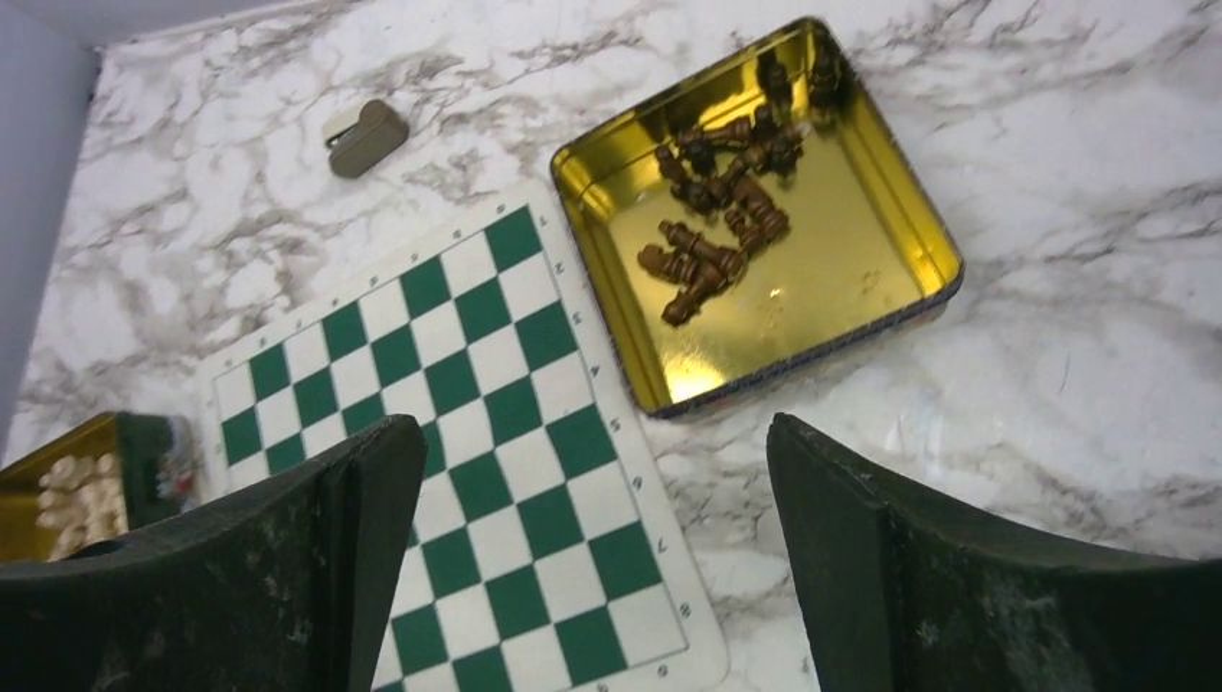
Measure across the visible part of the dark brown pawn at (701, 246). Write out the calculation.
Real size: about 5.7 cm
Edges: (660, 223), (741, 269)
Apparent size = sqrt((741 - 660)^2 + (269 - 223)^2) = 93 px
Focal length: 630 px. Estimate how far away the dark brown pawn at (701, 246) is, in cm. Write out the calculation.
Depth = focal length * real size / apparent size = 630 * 5.7 / 93 = 38.6 cm
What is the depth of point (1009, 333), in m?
0.321
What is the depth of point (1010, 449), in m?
0.311
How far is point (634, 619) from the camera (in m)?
0.355
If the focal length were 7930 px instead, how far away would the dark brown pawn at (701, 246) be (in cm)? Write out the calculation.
Depth = focal length * real size / apparent size = 7930 * 5.7 / 93 = 486.0 cm
